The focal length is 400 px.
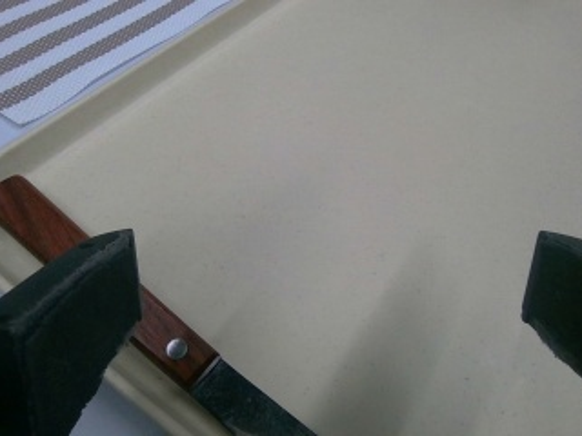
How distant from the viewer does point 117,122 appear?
172 millimetres

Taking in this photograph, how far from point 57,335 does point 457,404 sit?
115 millimetres

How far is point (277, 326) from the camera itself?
0.13m

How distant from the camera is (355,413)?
0.390 ft

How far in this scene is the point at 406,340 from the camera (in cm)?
13.2

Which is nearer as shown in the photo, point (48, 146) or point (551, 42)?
point (48, 146)

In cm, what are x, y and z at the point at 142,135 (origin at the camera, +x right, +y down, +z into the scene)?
(-6.4, -3.6, 17.0)

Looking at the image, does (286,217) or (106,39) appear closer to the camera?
(286,217)

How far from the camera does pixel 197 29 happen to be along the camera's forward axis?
196 millimetres

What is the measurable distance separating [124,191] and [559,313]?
14.4cm

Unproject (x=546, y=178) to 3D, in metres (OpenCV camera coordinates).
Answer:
(0.117, -0.018, 0.178)

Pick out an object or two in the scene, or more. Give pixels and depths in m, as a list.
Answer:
- tray [421, 198]: 0.165 m
- wood-handled knife [166, 329]: 0.116 m

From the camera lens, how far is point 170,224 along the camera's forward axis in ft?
0.49

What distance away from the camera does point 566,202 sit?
0.17m

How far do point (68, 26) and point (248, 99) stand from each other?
11.2cm

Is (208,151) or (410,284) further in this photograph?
(208,151)

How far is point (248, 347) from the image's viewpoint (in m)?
0.13

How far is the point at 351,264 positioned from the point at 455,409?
5.7cm
